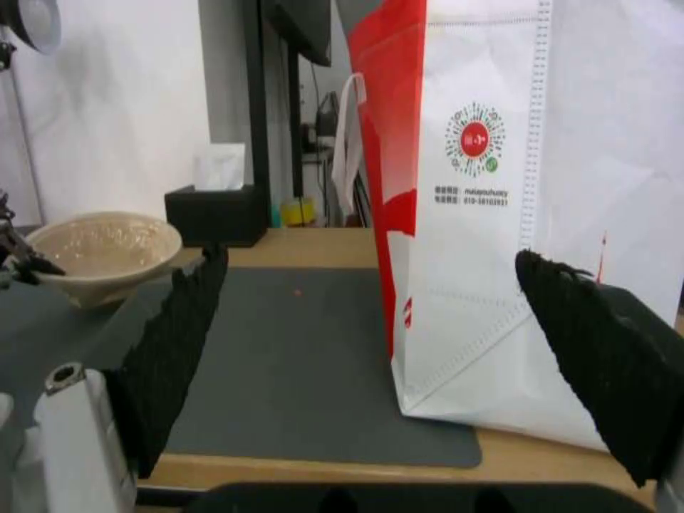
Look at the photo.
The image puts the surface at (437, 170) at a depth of 29.4 cm.
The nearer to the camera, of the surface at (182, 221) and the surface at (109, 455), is the surface at (109, 455).
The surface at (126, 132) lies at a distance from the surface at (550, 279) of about 108.6 cm.
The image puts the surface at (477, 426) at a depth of 32.2 cm.
